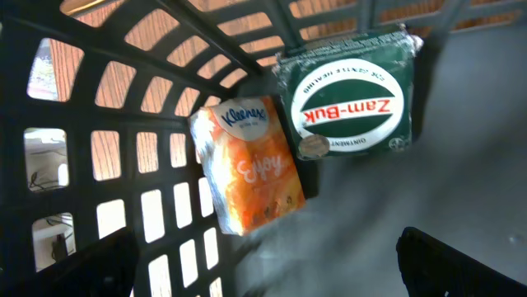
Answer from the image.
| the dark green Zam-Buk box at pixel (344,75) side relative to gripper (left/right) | Right |
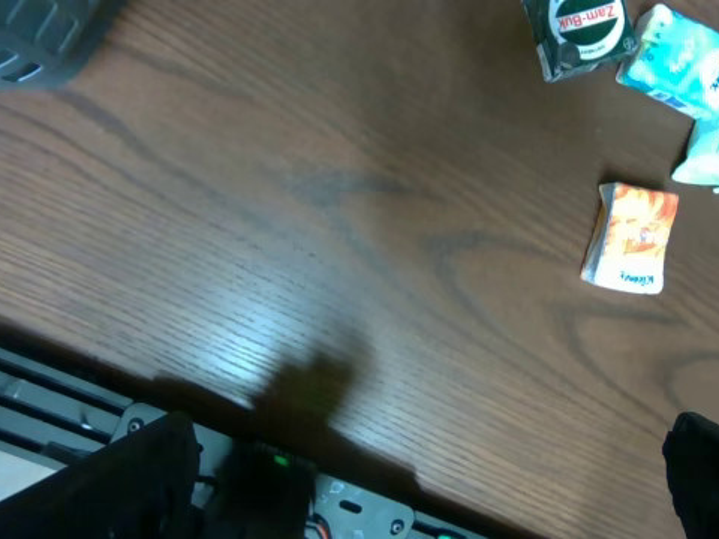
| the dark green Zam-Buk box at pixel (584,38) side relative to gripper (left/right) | Right |
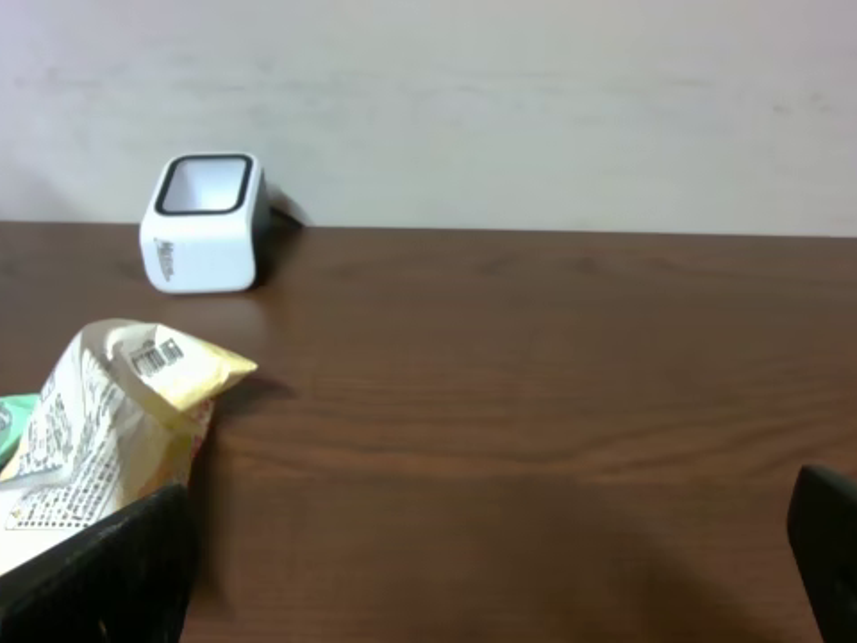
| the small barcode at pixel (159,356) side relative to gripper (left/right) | Left |
